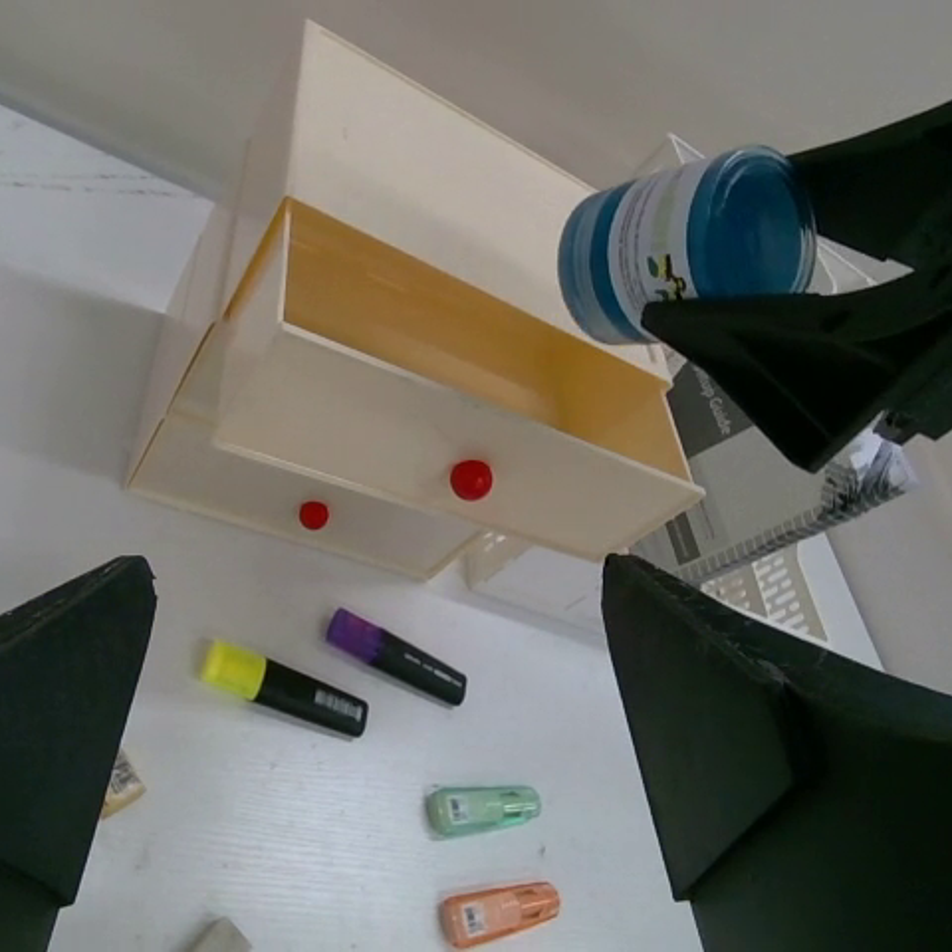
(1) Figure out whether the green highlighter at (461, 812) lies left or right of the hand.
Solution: Right
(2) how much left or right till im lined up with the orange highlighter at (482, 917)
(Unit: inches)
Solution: 2 inches right
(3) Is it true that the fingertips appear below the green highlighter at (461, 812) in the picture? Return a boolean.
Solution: False
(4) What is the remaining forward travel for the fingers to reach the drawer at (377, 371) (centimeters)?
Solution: Roughly 14 centimeters
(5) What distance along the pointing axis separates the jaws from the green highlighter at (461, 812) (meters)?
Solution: Roughly 0.06 meters
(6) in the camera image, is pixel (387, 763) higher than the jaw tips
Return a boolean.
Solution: False
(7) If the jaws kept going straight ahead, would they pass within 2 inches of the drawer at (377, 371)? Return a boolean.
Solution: False
